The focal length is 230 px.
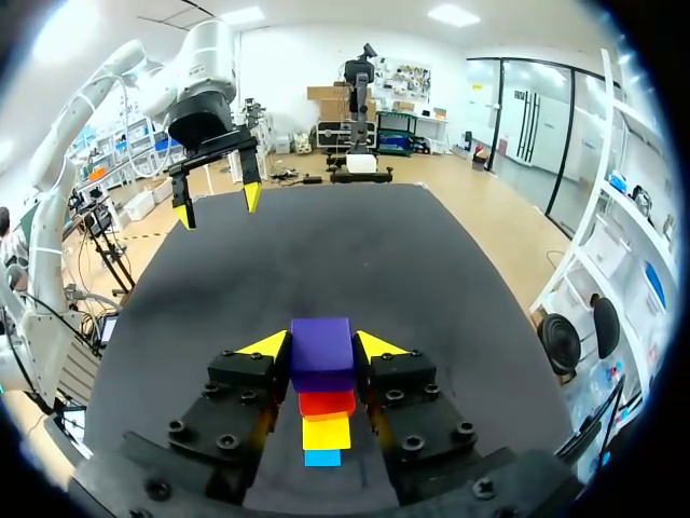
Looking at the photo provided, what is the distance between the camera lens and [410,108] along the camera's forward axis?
3.499 metres

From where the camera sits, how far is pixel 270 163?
3.192 metres

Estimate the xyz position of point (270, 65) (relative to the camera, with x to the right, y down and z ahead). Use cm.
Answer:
(-104.5, -323.1, 287.0)

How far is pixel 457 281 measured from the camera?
0.328 m

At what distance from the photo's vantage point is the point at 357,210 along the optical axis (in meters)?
0.498

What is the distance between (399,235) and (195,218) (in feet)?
1.559

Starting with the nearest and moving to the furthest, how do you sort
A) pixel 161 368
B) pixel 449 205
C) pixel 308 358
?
pixel 308 358
pixel 161 368
pixel 449 205

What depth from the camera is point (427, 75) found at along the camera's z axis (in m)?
3.081

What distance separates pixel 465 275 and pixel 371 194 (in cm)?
31.8

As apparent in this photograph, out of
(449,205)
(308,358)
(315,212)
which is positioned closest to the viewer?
(308,358)

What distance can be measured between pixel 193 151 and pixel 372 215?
367mm

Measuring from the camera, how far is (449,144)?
3861mm

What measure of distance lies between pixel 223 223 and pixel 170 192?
3.014 metres

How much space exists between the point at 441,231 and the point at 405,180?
97.20 inches

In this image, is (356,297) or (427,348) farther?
(356,297)

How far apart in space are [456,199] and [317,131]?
2.351m

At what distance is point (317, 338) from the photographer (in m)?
0.099

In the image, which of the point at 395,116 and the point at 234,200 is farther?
the point at 395,116

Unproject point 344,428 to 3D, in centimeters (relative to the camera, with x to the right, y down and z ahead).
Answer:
(0.9, 11.3, 11.2)

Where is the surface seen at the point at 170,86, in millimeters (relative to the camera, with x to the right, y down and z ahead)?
(-273, -283, 239)

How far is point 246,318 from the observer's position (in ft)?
0.923

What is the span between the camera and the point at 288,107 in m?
3.394

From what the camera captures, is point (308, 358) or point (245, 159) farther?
point (245, 159)
